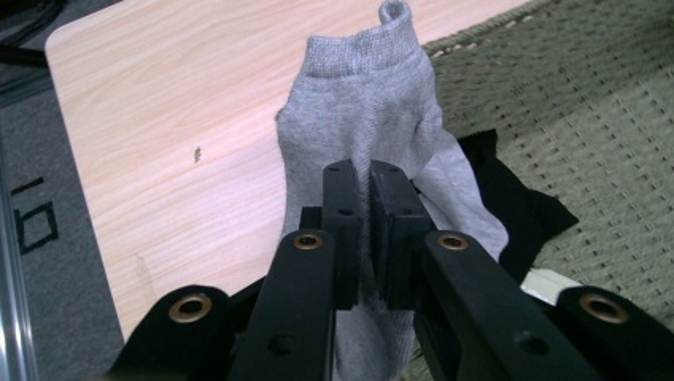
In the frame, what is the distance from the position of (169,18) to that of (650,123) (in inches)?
19.11

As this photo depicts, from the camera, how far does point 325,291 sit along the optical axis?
62 mm

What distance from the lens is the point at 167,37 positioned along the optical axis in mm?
368

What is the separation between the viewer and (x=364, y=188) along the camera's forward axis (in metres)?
0.115

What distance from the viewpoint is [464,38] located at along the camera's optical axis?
0.210m

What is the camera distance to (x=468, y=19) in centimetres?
35.3

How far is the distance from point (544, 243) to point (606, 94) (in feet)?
0.527

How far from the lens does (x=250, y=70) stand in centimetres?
34.9

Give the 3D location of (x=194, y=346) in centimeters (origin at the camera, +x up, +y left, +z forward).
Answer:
(-2.4, 2.2, 5.3)

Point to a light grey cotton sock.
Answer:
(374, 119)

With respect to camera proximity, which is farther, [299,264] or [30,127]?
[30,127]

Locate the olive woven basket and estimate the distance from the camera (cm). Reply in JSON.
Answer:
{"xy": [603, 119], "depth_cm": 30.7}

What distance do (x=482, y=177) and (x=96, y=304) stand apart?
41.04 inches

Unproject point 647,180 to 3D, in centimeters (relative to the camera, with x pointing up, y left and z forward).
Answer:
(0.9, -26.2, 28.9)

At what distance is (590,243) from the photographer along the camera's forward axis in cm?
27.6

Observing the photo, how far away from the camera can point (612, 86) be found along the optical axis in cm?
31.6

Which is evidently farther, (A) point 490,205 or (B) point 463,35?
(A) point 490,205

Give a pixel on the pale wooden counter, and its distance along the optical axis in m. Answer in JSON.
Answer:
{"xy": [175, 119], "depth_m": 0.339}

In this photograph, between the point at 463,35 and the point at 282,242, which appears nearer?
the point at 282,242

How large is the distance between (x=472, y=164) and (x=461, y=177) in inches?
0.94
